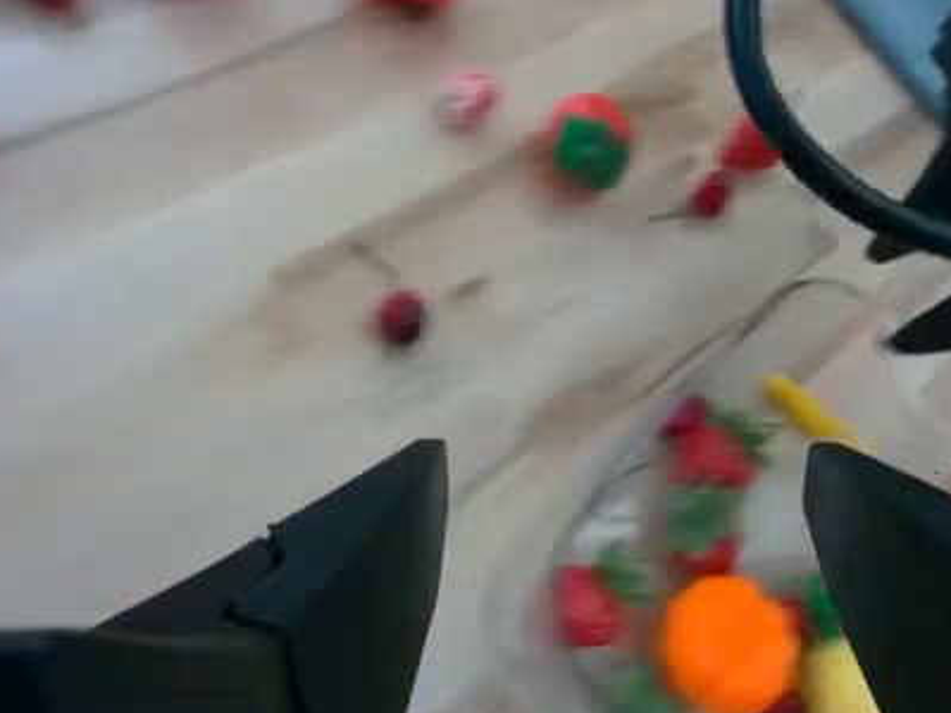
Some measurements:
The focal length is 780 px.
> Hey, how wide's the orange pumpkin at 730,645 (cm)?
Roughly 5.3 cm.
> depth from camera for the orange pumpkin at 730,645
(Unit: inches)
Roughly 11.3 in from the viewpoint.
